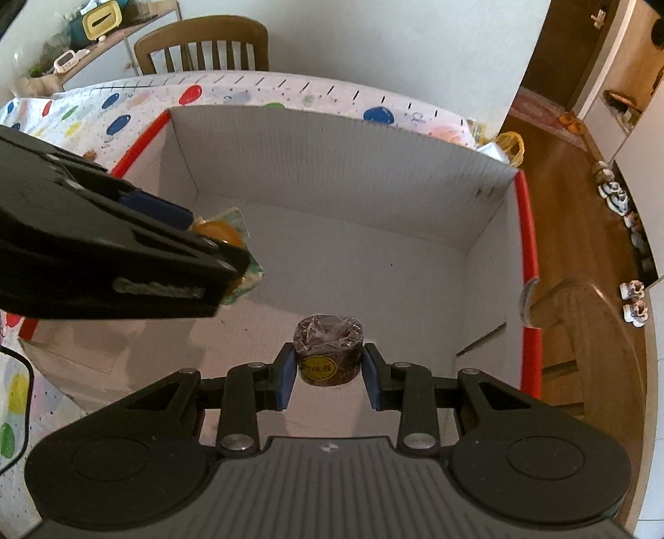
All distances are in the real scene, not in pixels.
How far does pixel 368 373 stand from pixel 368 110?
0.343m

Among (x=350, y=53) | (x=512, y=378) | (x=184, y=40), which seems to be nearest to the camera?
(x=512, y=378)

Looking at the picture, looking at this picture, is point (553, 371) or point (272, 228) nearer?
point (272, 228)

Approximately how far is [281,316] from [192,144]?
16.2cm

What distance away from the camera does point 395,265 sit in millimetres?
252

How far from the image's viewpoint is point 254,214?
272 millimetres

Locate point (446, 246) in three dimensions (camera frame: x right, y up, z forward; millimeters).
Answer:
(104, 27, 259)

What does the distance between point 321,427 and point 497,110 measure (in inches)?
44.84

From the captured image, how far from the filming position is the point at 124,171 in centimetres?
17.3

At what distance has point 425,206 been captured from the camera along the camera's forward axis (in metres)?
0.229

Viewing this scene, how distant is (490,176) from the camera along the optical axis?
184mm

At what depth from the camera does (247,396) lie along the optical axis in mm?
75

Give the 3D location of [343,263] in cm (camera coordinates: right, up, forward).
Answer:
(1.2, 1.1, 25.2)

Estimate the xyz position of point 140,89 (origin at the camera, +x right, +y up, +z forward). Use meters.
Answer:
(-0.335, 0.334, 0.402)

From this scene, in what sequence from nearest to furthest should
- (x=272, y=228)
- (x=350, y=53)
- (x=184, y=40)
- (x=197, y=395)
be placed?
1. (x=197, y=395)
2. (x=272, y=228)
3. (x=184, y=40)
4. (x=350, y=53)

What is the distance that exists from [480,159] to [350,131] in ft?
0.291

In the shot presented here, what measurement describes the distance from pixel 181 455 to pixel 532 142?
7.190 ft

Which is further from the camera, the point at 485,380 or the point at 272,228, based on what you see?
the point at 272,228

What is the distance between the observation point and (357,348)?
0.130 meters

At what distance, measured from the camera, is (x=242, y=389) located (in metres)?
0.078

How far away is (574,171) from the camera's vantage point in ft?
4.777

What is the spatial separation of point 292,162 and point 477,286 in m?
0.168

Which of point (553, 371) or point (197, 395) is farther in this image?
point (553, 371)
